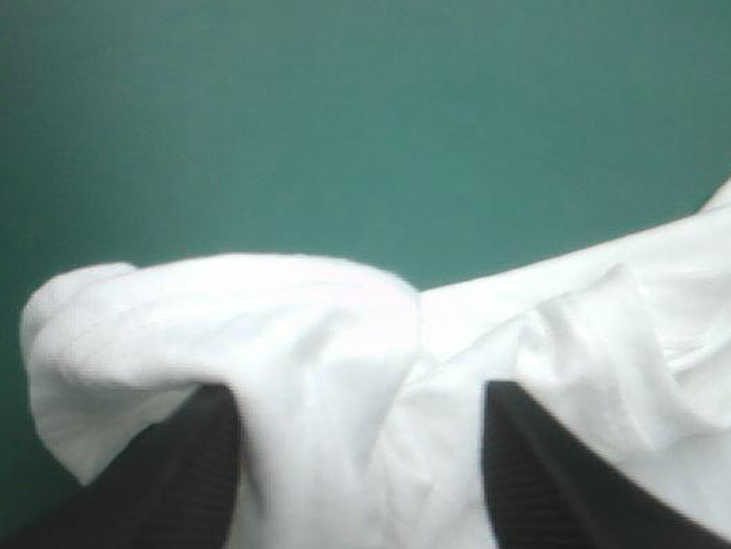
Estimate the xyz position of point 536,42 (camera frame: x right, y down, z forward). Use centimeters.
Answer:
(7.3, -9.9, 28.9)

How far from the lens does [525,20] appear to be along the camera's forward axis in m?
0.292

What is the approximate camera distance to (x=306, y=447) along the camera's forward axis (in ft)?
0.431

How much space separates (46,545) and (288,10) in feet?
0.838

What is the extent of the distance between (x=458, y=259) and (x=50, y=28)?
0.188 metres

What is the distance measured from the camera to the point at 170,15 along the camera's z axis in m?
0.280

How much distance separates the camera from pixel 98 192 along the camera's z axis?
25.5 cm

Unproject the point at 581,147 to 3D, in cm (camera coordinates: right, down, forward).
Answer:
(8.7, -5.1, 27.5)

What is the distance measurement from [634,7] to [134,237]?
0.760ft

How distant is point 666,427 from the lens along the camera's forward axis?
22.1 centimetres

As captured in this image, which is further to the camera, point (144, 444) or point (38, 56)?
point (38, 56)

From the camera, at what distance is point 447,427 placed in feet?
0.691

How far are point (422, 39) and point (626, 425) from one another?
0.171 m

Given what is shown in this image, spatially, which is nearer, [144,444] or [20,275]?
[144,444]

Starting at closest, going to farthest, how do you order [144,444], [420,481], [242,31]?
[144,444] → [420,481] → [242,31]

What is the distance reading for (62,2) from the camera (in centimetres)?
27.8

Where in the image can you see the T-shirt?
[242, 327]

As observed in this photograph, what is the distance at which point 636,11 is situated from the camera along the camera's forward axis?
297 millimetres
